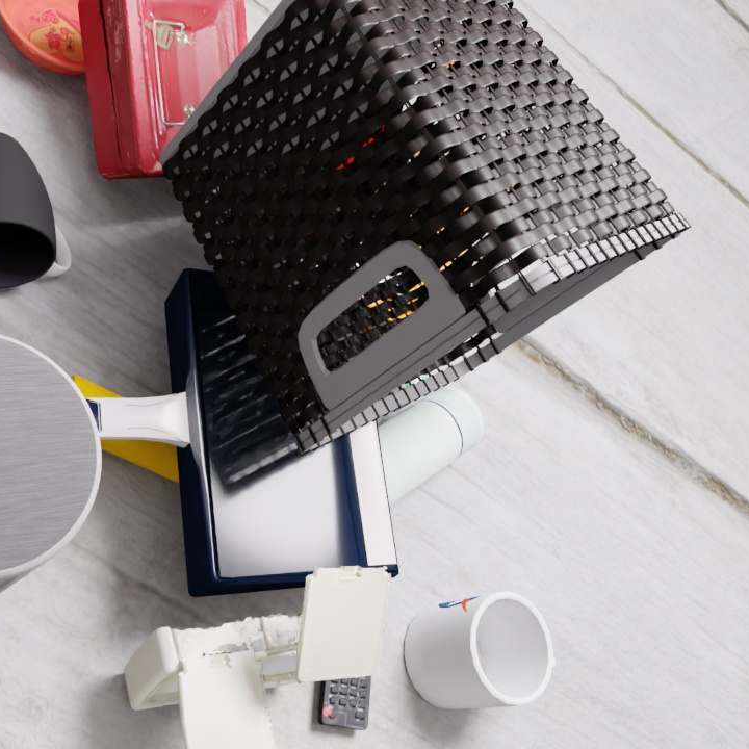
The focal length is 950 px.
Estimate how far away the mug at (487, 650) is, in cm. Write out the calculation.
Opposite edges: (403, 650), (553, 650)
True size ≈ 13.0 cm
Size in pixels = 553 - 403 = 150 px
Distance from the camera = focal length · true size / size in pixels = 950 · 13.0 / 150 = 82.3 cm
